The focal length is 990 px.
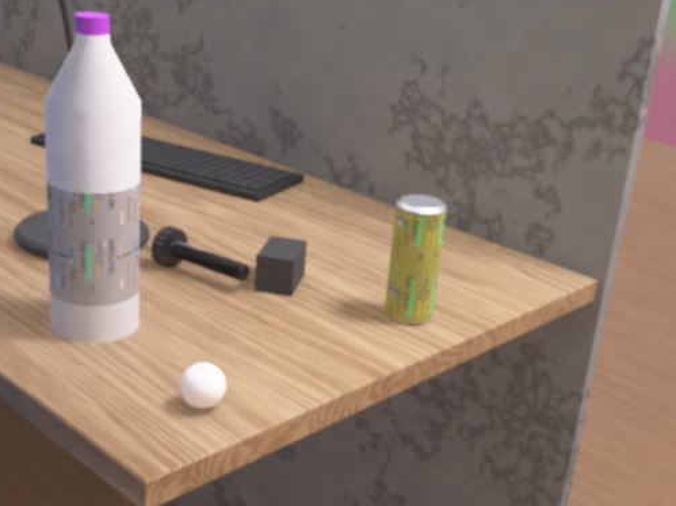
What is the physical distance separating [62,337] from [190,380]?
191 millimetres

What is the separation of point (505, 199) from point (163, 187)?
49.4 centimetres

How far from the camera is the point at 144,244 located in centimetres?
121.0

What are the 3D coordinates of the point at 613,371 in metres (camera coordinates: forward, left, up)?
(2.786, -0.770, -0.332)

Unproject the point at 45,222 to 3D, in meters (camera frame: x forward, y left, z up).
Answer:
(1.221, 0.361, 0.038)

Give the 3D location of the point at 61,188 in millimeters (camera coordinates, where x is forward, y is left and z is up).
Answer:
(921, 257, 60)

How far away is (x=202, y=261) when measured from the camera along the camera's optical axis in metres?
1.13

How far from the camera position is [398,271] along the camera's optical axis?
105.4 cm

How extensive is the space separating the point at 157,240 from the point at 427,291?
0.32m

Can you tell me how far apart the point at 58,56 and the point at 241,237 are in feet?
3.01

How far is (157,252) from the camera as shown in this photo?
1143 millimetres

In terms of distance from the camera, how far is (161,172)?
1.48m

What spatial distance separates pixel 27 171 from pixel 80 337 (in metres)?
0.57

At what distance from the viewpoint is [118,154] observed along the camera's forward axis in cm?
91.6

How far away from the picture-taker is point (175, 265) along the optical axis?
117.0cm

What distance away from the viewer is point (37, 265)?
1140 mm

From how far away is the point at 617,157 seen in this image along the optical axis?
3.922 ft
